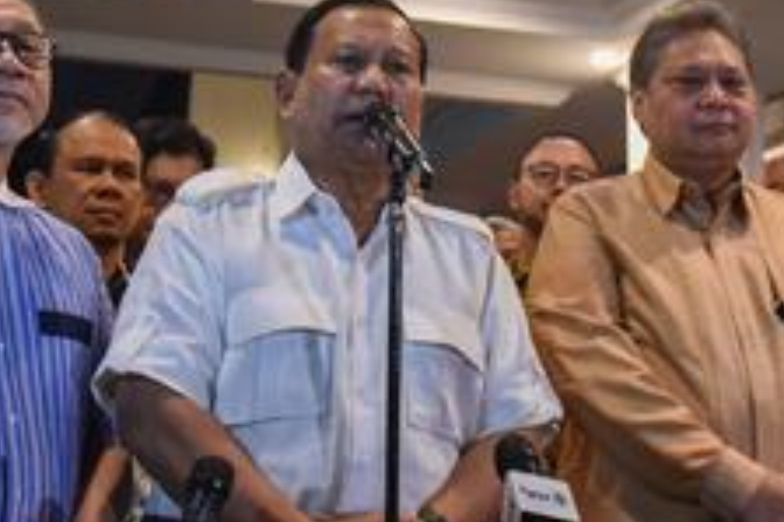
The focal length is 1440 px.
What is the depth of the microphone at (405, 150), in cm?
182.9
